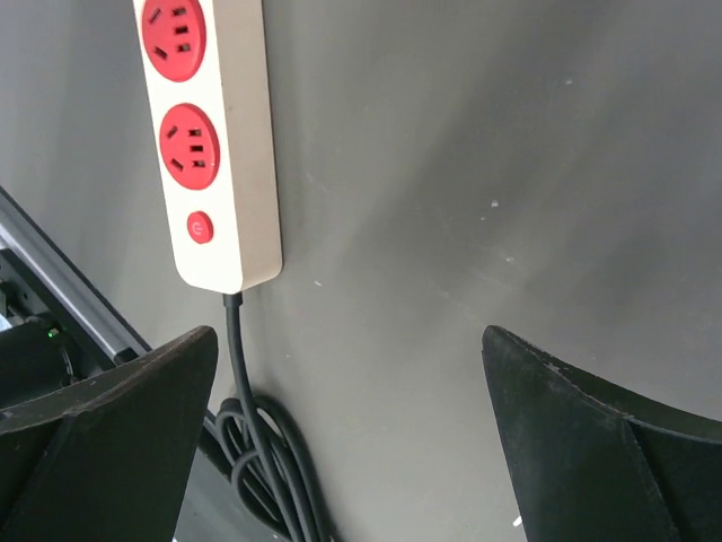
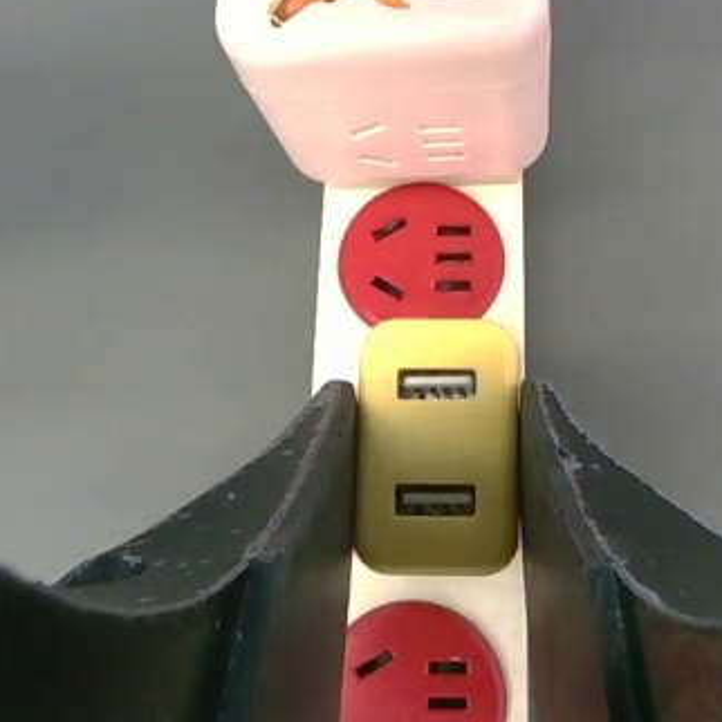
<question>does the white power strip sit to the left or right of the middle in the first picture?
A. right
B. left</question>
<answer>B.</answer>
